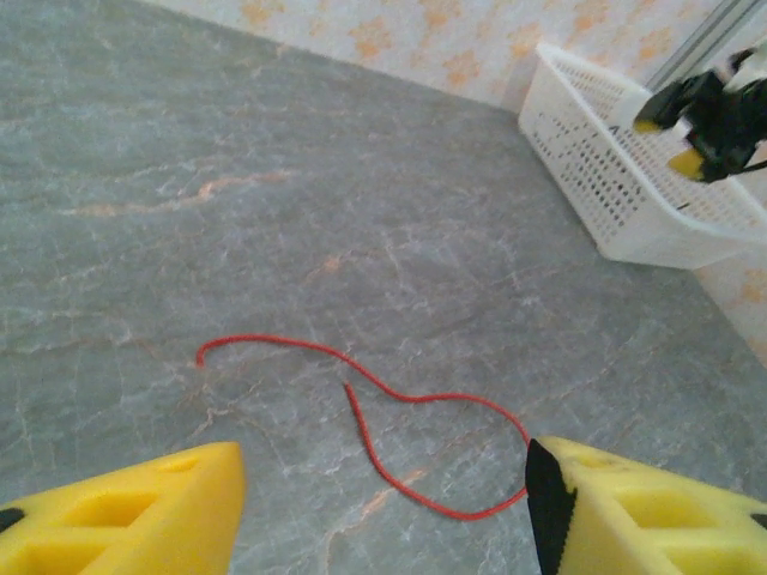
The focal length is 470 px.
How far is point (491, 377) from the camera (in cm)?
37.3
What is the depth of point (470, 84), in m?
0.680
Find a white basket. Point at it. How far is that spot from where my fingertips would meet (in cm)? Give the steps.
Where the fingertips would meet: at (383, 463), depth ≈ 9.4 cm
White basket: at (645, 215), depth ≈ 49.6 cm
Ahead = object depth − fingertip depth = 49.6 − 9.4 = 40.2 cm
Right of the fingertips ≈ 28.2 cm
Down from the fingertips ≈ -11.3 cm
Total distance = √(ahead² + right² + down²) = √(40.2² + 28.2² + (-11.3)²) = 50.4 cm
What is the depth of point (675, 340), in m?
0.525
